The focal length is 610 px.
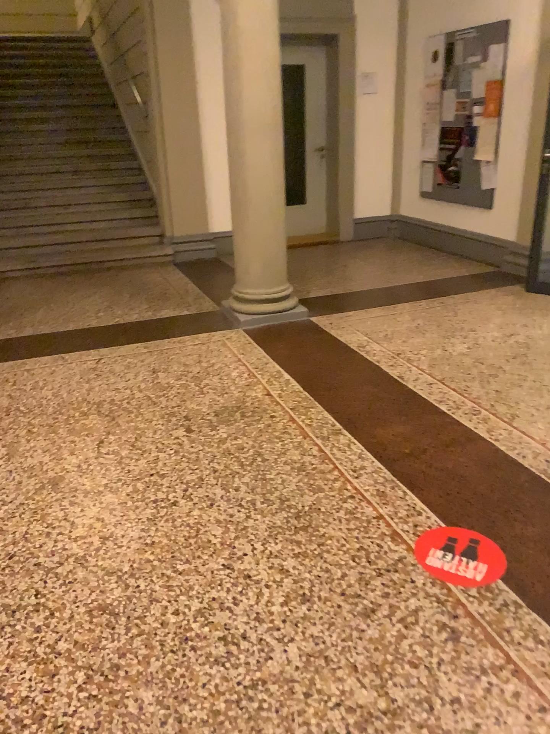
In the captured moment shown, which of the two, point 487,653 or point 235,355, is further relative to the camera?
point 235,355

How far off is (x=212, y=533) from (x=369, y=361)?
1.78m

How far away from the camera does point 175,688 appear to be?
160 centimetres

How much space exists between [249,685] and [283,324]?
2947 millimetres

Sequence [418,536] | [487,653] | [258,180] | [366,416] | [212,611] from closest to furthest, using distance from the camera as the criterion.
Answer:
[487,653], [212,611], [418,536], [366,416], [258,180]

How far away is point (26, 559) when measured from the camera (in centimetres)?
209

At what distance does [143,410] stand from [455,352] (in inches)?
75.2

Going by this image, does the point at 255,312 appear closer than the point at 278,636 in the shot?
No

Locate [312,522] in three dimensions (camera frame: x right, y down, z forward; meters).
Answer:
(0.14, 0.60, 2.23)

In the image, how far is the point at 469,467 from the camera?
8.33ft

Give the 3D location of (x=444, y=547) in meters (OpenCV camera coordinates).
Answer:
(0.58, 0.65, 2.08)

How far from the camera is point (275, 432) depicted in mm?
2869

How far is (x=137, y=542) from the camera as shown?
2.15 meters

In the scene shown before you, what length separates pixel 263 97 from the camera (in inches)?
155

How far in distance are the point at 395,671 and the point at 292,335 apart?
2.68 metres

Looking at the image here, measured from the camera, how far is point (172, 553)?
209 cm

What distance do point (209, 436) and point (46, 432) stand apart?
2.59 ft

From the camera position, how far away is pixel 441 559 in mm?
2027

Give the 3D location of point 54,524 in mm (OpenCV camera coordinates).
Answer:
(-814, 615, 2252)

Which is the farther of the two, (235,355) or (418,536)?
(235,355)

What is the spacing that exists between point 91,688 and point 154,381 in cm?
201

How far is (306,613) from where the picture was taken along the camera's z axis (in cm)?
182

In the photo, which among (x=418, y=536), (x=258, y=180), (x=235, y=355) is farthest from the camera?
(x=258, y=180)
